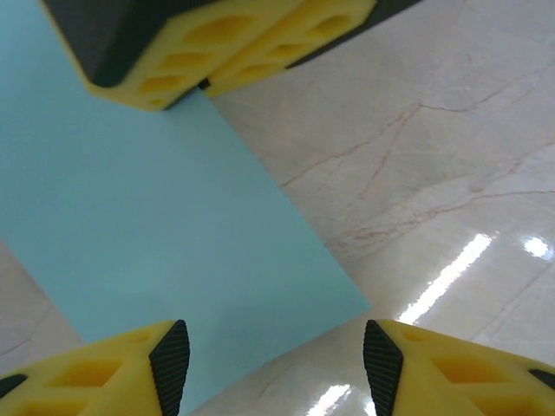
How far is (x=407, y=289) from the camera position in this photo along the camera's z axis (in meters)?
0.117

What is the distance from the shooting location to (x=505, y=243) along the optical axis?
11.6 cm

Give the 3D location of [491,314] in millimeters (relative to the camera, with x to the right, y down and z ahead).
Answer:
(75, 36, 116)

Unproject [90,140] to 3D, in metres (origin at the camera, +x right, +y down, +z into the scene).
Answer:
(-0.064, -0.024, 0.119)

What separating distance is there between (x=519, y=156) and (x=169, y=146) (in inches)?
4.76

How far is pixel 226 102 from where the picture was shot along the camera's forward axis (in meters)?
0.121

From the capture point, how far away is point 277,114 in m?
0.120

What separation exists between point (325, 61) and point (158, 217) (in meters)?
0.080

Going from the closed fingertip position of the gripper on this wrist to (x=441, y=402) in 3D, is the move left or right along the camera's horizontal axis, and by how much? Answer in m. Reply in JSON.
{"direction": "right", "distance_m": 0.026}

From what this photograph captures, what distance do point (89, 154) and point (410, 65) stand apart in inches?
4.61

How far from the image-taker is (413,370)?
0.207 feet

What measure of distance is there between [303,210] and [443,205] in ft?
0.158

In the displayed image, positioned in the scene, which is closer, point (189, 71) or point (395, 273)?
point (189, 71)

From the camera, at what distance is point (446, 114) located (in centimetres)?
11.8

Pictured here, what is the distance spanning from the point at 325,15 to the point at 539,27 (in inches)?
4.03

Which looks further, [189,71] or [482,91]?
[482,91]

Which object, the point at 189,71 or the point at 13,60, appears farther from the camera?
the point at 13,60

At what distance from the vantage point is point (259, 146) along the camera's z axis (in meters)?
0.120

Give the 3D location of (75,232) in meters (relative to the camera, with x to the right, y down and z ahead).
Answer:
(-0.070, 0.008, 0.120)

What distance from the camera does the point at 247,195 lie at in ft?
0.380

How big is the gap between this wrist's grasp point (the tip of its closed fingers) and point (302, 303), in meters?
0.024

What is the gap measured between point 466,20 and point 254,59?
0.293 feet

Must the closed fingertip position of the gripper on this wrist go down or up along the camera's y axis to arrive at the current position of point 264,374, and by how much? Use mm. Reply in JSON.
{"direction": "down", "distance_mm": 23}

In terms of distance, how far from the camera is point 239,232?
11.6cm

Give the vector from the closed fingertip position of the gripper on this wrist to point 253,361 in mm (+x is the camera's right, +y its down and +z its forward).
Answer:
(-7, 18, 25)
